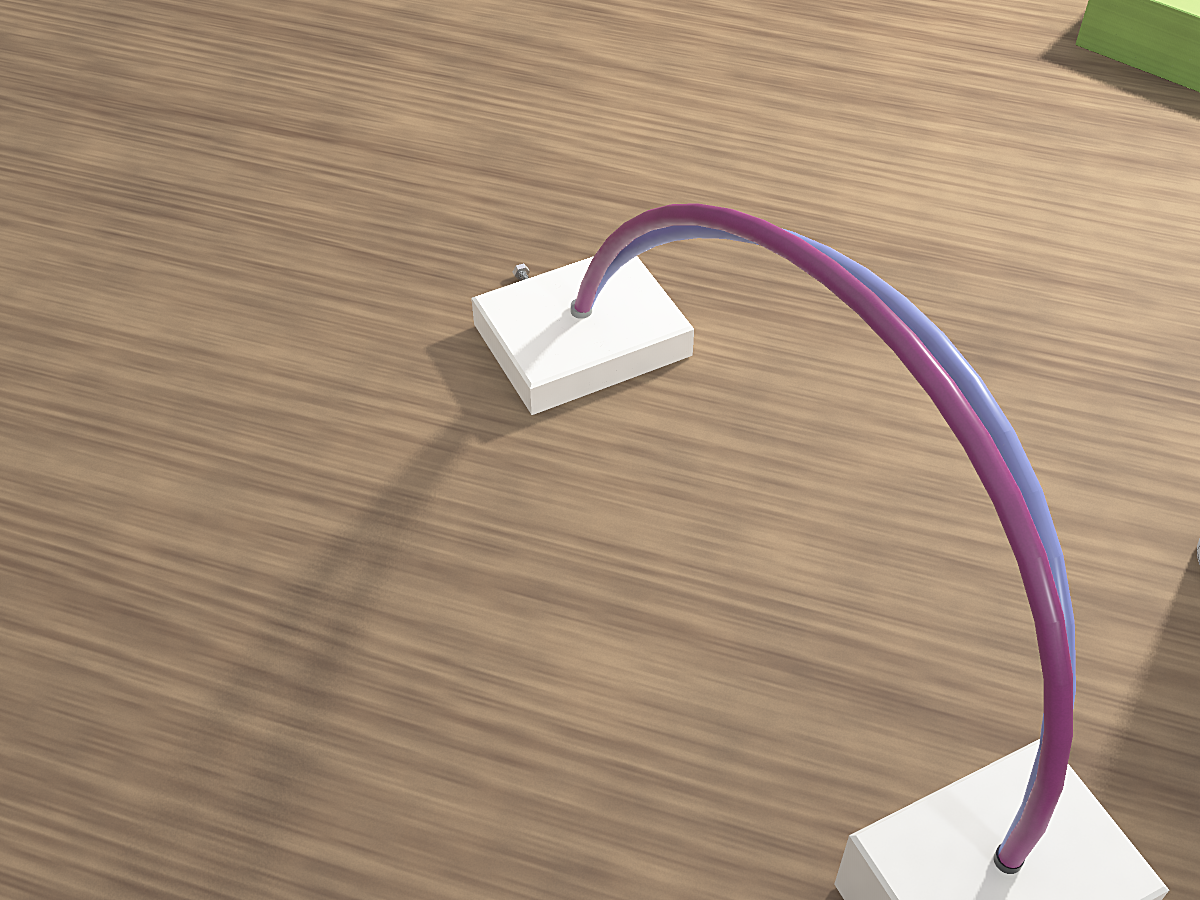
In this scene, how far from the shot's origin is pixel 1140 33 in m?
1.040

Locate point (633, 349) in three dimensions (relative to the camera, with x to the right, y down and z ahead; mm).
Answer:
(20, -61, 828)

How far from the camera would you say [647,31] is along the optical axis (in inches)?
43.22

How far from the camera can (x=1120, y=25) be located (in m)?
1.047

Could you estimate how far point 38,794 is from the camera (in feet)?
2.192

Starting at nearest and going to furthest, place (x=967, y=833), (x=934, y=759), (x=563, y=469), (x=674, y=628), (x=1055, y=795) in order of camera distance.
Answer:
(x=1055, y=795) < (x=967, y=833) < (x=934, y=759) < (x=674, y=628) < (x=563, y=469)

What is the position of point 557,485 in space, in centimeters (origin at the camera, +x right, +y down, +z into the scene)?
(-2.5, 2.1, 79.3)

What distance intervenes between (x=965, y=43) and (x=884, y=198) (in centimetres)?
21.2

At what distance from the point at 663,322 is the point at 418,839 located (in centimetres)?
34.9

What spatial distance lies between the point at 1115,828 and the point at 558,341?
0.414 meters

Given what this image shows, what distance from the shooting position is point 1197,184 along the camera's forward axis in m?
0.968

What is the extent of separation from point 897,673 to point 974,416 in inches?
9.91

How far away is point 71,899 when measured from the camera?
634 mm

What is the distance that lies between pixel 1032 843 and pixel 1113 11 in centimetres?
72.8

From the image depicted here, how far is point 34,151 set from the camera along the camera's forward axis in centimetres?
100.1

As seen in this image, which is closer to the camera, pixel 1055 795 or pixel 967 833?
pixel 1055 795

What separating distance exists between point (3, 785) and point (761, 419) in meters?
0.458

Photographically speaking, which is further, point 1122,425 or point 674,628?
point 1122,425

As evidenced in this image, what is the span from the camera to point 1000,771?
0.612 metres

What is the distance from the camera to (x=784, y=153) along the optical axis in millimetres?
994

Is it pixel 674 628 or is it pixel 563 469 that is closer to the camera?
pixel 674 628

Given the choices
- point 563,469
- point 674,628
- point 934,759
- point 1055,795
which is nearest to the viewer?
point 1055,795

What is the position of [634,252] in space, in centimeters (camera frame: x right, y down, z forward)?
(1.9, -11.1, 77.0)
